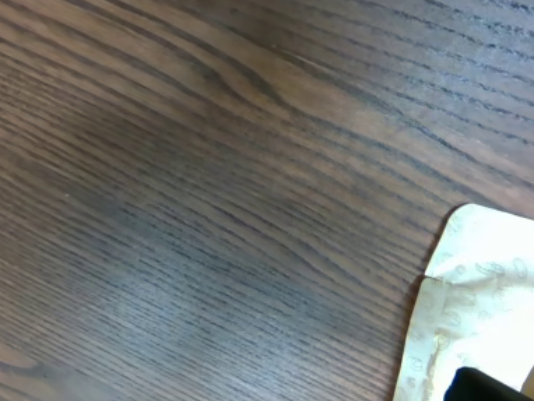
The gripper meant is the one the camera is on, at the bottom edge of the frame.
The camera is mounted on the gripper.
* **the beige packet @ (x=480, y=302) offset from gripper (L/R) (centimetres):** right: 9.4
* **the beige packet @ (x=480, y=302) approach depth from the jaw tips (centimetres):** 5.6
